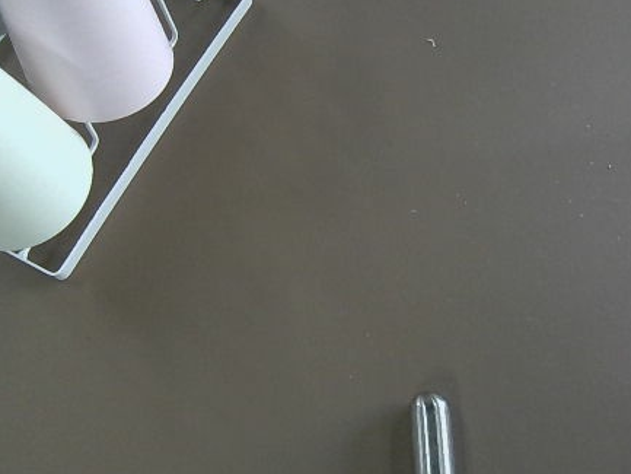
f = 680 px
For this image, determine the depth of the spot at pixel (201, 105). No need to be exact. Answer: 46 cm
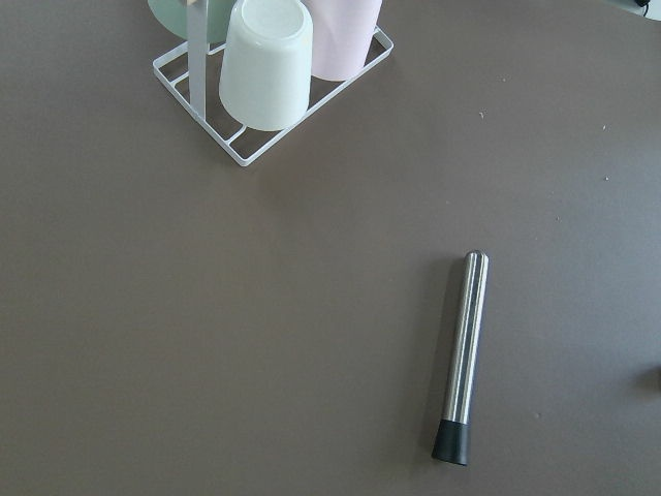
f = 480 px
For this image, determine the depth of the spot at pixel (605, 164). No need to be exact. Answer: 59 cm
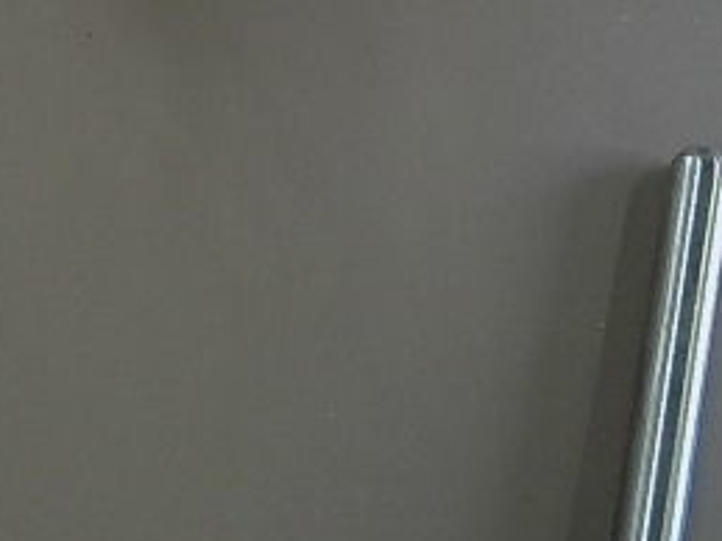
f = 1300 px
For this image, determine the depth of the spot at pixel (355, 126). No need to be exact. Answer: 49 cm
